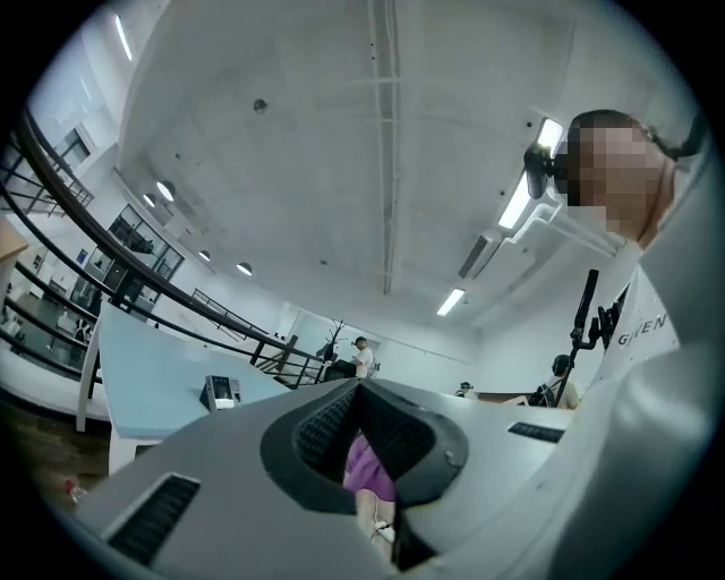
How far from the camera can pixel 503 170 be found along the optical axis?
140.4cm

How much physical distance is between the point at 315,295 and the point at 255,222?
2732 millimetres

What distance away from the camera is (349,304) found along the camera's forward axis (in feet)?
16.582

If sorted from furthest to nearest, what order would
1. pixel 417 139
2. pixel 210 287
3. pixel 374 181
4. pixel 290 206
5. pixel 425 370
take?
1. pixel 210 287
2. pixel 425 370
3. pixel 290 206
4. pixel 374 181
5. pixel 417 139

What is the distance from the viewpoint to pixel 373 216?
9.586ft

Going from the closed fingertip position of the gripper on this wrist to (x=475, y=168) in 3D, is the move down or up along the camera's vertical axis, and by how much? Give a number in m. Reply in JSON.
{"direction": "up", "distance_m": 1.505}

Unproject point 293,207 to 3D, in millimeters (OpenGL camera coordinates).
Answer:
(-1491, 1810, -3402)

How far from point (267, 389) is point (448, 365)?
14.822 feet

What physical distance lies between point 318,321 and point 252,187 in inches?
170.31

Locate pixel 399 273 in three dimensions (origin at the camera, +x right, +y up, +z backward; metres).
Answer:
(0.874, 0.393, -3.958)

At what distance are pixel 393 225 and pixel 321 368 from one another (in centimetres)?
254.8

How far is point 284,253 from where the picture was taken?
493.4cm

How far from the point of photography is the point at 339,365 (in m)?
2.408

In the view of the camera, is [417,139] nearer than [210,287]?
Yes

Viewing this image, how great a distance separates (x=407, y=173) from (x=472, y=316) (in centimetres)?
363.6

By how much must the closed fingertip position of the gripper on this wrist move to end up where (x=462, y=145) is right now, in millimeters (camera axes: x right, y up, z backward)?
(1117, 1676, -1300)

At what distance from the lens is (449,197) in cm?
203.6

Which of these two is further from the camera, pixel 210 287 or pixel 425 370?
pixel 210 287

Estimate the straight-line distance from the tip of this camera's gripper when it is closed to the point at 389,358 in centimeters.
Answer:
475.3

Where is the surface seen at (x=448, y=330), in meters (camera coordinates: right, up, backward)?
(2.424, -1.130, -4.481)

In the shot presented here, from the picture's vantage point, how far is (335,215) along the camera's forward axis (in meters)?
3.227

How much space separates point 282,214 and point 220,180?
6.102ft

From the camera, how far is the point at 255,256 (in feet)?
18.038

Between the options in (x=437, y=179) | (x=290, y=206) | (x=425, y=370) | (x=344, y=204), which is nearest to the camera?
(x=437, y=179)

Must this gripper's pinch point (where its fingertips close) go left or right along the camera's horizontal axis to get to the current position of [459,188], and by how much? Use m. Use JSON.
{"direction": "right", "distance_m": 1.255}

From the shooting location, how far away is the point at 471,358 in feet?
13.315

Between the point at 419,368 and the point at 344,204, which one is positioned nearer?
the point at 344,204
